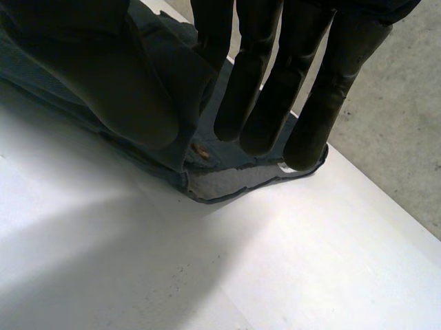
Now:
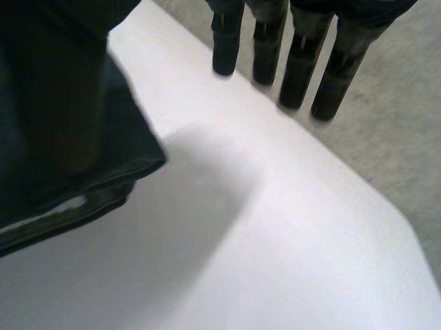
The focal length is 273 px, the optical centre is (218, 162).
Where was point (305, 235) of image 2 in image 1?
[405, 284]
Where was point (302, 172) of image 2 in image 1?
[391, 231]
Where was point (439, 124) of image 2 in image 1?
out of view
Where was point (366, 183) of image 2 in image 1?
out of view
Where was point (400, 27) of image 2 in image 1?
out of view
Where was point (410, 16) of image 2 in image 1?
out of view
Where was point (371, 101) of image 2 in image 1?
out of view
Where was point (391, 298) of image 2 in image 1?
out of view
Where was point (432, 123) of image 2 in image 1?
out of view
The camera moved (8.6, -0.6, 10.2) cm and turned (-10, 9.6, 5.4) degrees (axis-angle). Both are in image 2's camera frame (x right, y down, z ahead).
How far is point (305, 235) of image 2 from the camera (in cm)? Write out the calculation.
Same point in image 1: (405, 284)
Lens distortion: small
Without the rotation = (405, 284) rotated by (10, -9.6, -5.4) degrees = (344, 209)
Parallax in x = 344 - 305 = 39 px
Pixels from centre = 344 - 218 = 126 px
Depth = (focal length × move right - pixels from centre × move ahead) / parallax = (273 × 8.6 - 126 × 10.2) / 39 = (2347.8 - 1285.2) / 39 = 1062.6 / 39 = 27.2 cm
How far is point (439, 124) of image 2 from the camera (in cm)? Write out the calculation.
Same point in image 1: out of view, so can't triangulate
Depth ≈ 45.5 cm
